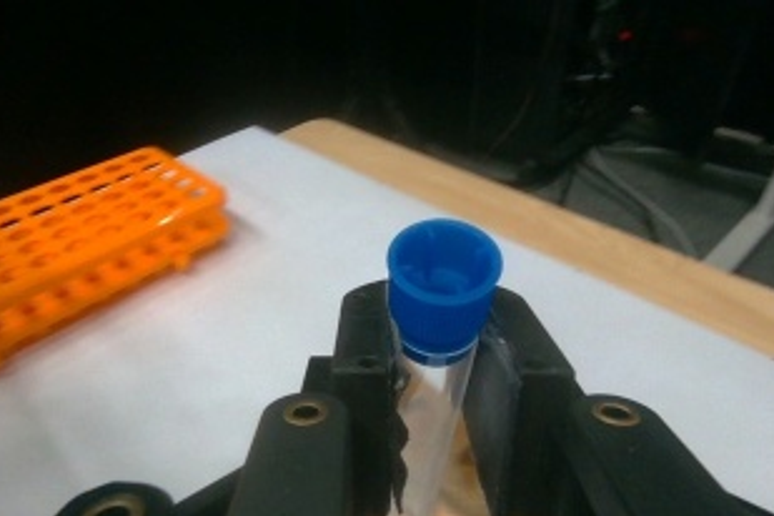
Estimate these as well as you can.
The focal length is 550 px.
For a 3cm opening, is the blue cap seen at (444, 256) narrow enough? Yep.
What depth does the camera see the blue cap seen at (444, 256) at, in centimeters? ~7.1cm.
